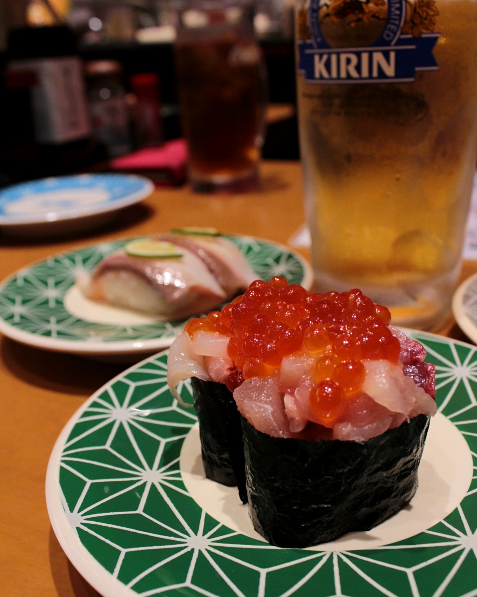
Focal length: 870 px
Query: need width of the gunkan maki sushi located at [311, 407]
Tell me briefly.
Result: That'd be about 2.5 inches.
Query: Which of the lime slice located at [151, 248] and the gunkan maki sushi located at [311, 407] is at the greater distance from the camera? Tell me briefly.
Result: The lime slice is farther.
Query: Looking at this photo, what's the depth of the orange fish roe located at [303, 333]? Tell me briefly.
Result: 8.9 inches.
